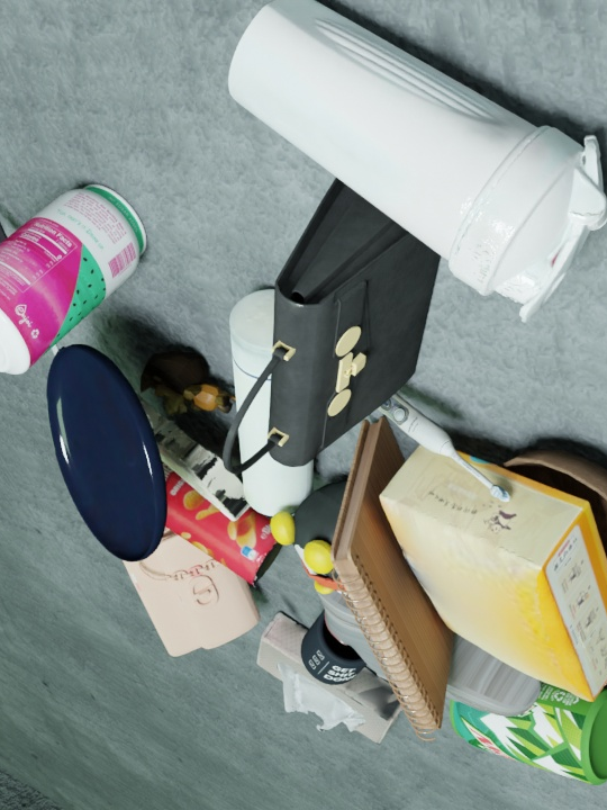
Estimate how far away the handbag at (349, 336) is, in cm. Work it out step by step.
Opposite edges: (358, 194), (284, 465)
Actual span across the line of sight: about 18.4 cm
Span in the image = sqrt((358 - 284)^2 + (465 - 194)^2) = 281 px
Focal length: about 1030 px
Distance = focal length * actual span / span in the image = 1030 * 18.4 / 281 = 67.4 cm
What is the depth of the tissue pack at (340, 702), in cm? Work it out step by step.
Opposite edges: (258, 644), (387, 732)
Actual span across the line of sight: about 18.4 cm
Span in the image = sqrt((387 - 258)^2 + (732 - 644)^2) = 156 px
Distance = focal length * actual span / span in the image = 1030 * 18.4 / 156 = 121.5 cm
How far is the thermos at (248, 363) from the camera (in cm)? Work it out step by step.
Opposite edges: (240, 298), (289, 510)
Actual span across the line of sight: about 18.4 cm
Span in the image = sqrt((289 - 240)^2 + (510 - 298)^2) = 218 px
Distance = focal length * actual span / span in the image = 1030 * 18.4 / 218 = 86.9 cm
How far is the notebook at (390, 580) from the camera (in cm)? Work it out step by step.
Opposite edges: (362, 426), (441, 725)
Actual span across the line of sight: about 25.1 cm
Span in the image = sqrt((441 - 362)^2 + (725 - 426)^2) = 309 px
Distance = focal length * actual span / span in the image = 1030 * 25.1 / 309 = 83.7 cm
